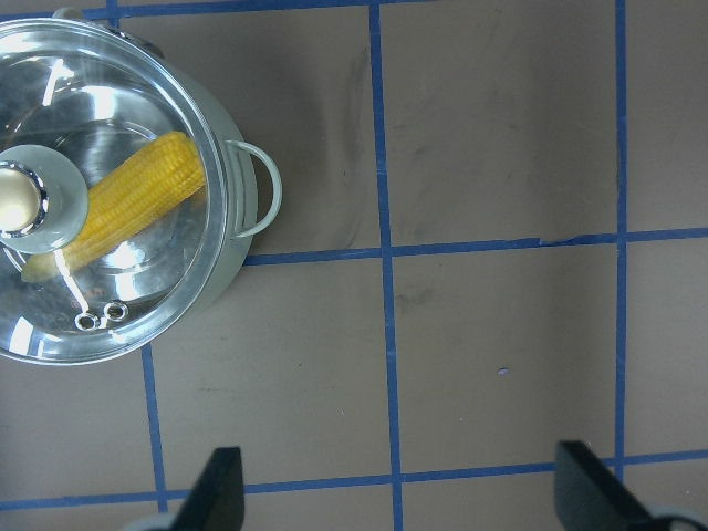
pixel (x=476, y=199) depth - 50.6 centimetres
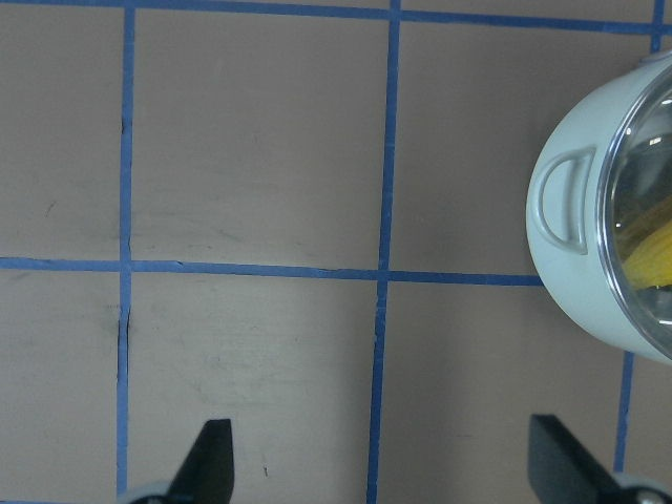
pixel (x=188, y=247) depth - 45.1 centimetres
